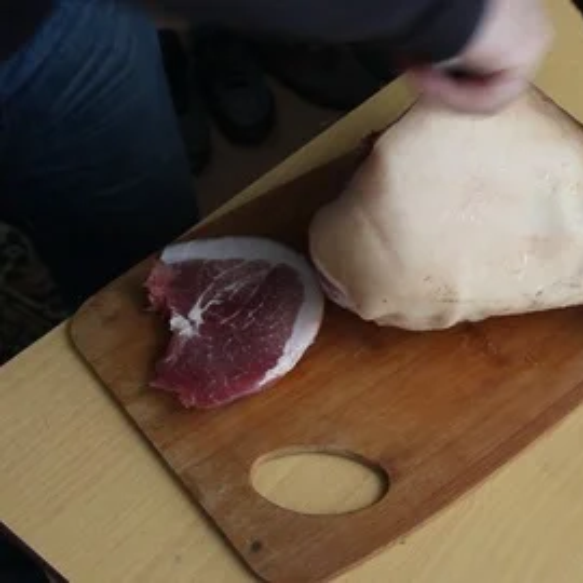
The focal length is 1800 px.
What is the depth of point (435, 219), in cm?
143.9
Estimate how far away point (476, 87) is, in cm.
125.5
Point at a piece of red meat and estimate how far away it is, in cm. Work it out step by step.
Location: (232, 316)
Endpoints: (165, 389), (292, 251)
Span in pixels = sqrt((292 - 165)**2 + (389 - 251)**2) = 188 px
Actual span ~ 15.5 cm
Distance = focal length * actual span / span in pixels = 1800 * 15.5 / 188 = 148.4 cm
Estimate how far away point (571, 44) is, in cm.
176.9
